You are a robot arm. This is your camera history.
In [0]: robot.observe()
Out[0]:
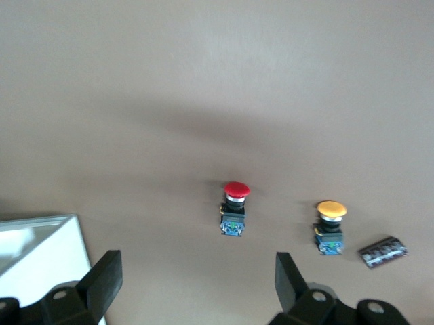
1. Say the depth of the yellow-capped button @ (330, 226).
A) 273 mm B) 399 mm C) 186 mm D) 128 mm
B)
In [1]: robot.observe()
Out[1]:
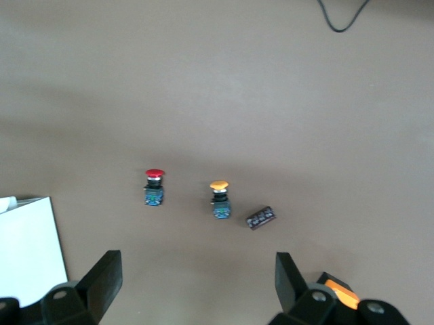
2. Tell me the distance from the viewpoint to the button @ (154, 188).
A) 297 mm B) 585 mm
B)
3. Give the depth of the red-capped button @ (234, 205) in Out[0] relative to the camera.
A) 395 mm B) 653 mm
A)
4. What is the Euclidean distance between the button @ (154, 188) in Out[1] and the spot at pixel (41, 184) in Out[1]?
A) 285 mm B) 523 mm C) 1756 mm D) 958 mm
A)
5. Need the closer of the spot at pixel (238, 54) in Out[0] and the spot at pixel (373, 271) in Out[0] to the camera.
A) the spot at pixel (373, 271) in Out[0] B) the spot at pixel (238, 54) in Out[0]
B)
